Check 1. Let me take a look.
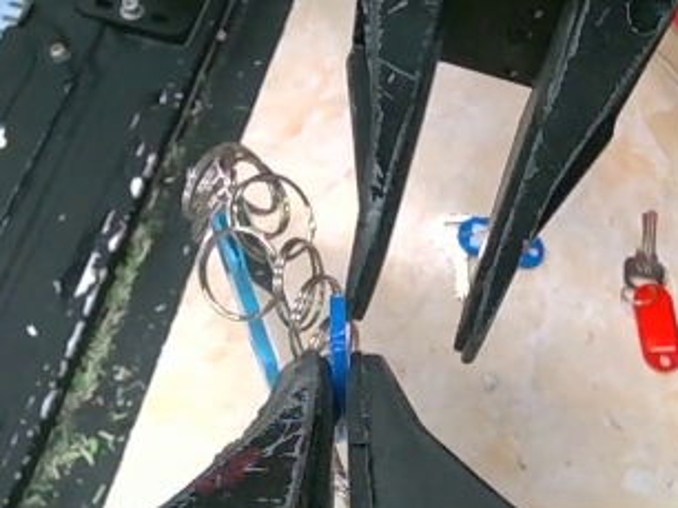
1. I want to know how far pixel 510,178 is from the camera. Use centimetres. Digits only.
17.6
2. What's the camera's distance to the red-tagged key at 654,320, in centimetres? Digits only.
45.6
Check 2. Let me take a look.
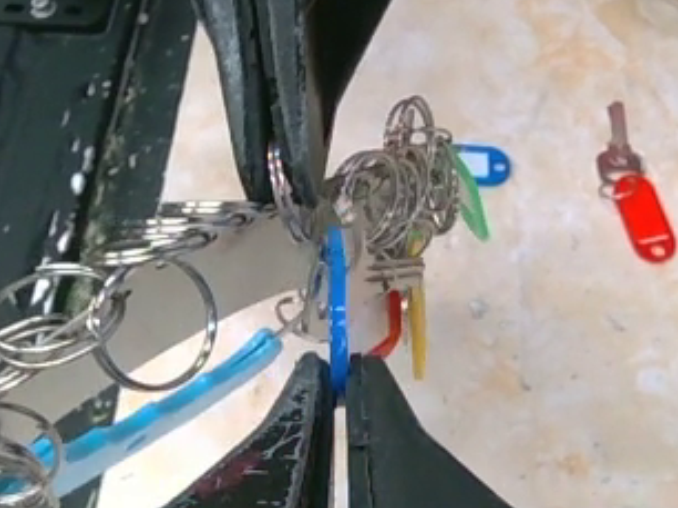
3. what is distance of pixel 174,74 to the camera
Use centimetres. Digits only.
50.1
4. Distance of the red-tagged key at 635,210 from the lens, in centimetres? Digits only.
42.9
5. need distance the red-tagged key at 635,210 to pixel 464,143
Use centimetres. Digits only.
9.3
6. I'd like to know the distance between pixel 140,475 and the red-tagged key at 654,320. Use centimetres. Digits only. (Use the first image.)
27.4
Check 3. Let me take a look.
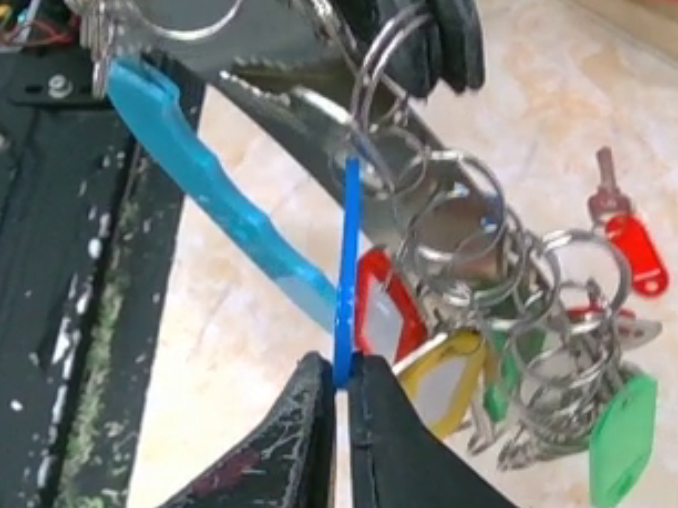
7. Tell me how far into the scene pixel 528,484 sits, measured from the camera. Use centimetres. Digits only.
39.0
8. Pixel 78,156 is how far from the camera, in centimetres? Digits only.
51.7
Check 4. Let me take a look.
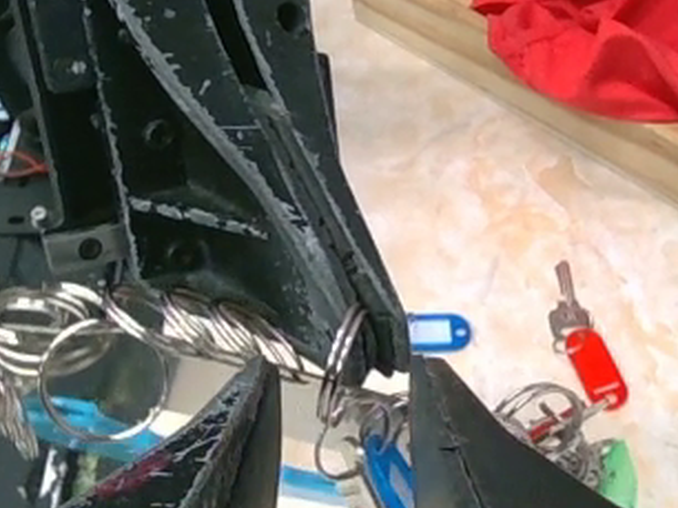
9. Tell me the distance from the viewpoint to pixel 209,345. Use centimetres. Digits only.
17.3
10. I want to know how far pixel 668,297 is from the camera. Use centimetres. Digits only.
49.0
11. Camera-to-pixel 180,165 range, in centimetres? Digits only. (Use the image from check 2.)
46.0
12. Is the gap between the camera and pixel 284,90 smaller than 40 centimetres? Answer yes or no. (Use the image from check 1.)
no
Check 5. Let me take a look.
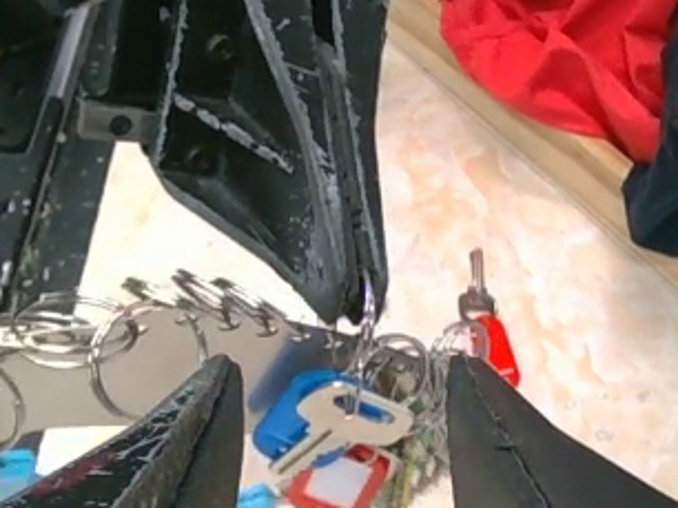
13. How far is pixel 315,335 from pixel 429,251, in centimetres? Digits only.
36.8
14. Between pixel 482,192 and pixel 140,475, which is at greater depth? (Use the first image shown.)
pixel 482,192
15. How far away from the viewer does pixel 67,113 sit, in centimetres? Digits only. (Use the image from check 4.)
20.5
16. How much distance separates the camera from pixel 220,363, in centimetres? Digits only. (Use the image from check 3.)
43.9
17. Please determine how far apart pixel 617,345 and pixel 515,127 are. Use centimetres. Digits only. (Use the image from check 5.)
15.8
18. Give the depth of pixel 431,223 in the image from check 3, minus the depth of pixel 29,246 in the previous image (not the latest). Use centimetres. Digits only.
-37.9
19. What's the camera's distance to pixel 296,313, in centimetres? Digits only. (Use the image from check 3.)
44.8
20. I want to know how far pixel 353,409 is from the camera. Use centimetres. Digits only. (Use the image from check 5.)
18.7
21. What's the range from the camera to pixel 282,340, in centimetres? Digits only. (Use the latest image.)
18.1
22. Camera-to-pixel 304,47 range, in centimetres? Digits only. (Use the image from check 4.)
18.9
